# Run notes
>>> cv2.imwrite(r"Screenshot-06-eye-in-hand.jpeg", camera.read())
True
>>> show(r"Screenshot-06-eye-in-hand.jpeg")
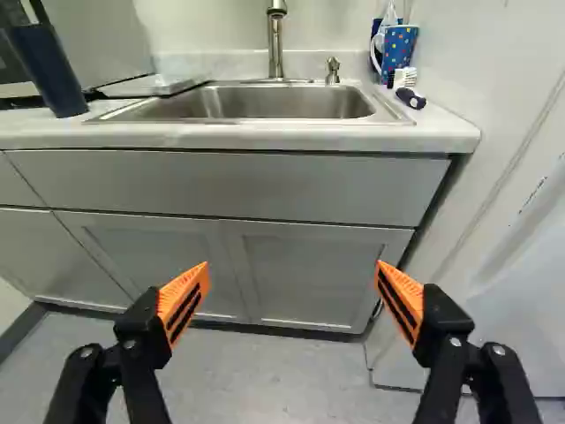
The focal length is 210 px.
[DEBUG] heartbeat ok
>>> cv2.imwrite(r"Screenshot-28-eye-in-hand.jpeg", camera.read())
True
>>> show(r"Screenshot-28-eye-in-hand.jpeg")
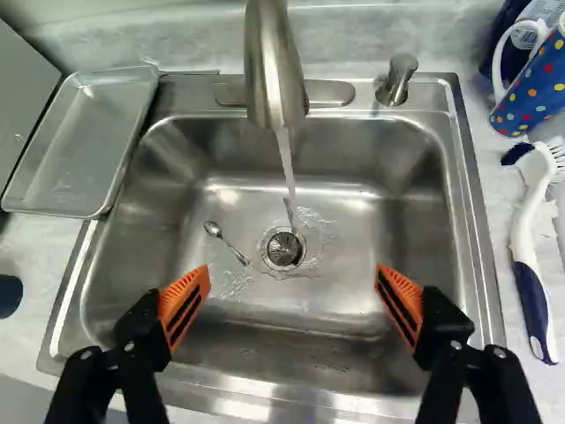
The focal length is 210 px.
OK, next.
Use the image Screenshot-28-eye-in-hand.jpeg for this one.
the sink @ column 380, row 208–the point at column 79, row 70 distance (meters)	0.757
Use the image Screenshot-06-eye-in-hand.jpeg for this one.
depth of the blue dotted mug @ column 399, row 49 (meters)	0.589
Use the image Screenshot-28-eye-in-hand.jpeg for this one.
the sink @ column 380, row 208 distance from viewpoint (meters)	0.508
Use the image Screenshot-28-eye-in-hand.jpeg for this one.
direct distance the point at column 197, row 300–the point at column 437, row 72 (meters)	0.523
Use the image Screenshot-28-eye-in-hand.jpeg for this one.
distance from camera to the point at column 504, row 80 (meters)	0.319
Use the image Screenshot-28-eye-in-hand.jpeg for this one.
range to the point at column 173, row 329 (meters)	0.128
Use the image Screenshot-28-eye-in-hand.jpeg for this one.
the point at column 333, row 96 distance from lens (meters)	0.378
